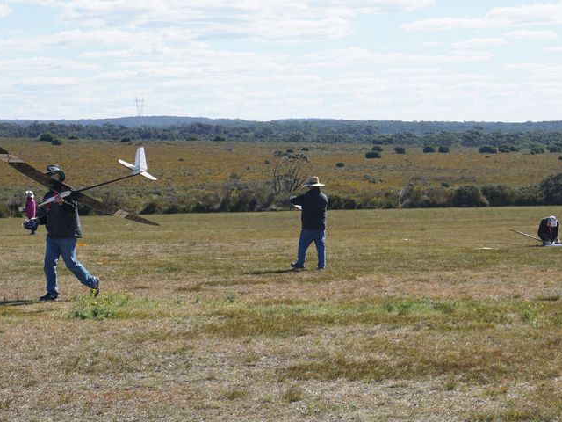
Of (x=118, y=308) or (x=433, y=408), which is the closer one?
(x=433, y=408)

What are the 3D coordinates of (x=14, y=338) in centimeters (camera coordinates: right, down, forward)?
(-318, 152, 1162)

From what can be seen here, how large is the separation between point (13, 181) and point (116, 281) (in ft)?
208

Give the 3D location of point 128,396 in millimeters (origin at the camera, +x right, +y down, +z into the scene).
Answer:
(-1400, 1699, 8935)

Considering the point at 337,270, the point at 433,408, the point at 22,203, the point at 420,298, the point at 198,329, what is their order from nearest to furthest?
the point at 433,408 → the point at 198,329 → the point at 420,298 → the point at 337,270 → the point at 22,203

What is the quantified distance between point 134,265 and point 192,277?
308cm

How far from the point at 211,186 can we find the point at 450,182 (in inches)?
777

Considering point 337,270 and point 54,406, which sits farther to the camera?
point 337,270

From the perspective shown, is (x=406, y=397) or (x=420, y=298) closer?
(x=406, y=397)

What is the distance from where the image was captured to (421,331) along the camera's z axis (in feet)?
38.6

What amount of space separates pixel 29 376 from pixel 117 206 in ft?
131

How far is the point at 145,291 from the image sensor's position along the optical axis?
55.4 feet

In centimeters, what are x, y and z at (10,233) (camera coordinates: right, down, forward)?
(-995, 83, 3585)

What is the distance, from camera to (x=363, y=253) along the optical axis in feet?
79.7

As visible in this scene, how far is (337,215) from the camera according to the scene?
4727 centimetres

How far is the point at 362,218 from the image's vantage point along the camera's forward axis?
44.9 meters

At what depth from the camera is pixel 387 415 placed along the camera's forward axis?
8.18m

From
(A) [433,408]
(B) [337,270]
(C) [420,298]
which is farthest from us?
(B) [337,270]

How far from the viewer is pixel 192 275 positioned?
1952 cm

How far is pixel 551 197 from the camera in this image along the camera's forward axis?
5534cm

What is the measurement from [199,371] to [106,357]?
3.97 feet

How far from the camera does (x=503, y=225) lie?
37996mm

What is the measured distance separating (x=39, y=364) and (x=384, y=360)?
3622mm
